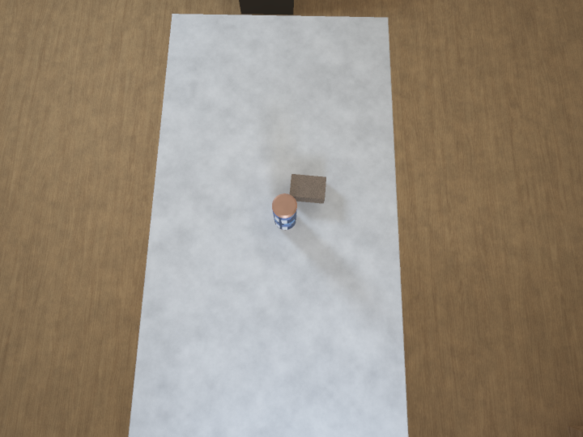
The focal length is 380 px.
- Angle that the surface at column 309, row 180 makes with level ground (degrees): 0
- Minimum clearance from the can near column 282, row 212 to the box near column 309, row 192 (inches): 0.9
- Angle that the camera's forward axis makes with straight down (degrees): 13
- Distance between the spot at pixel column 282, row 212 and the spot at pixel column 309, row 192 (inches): 5.4
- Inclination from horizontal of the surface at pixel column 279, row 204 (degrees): 0
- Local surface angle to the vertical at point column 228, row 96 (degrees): 90
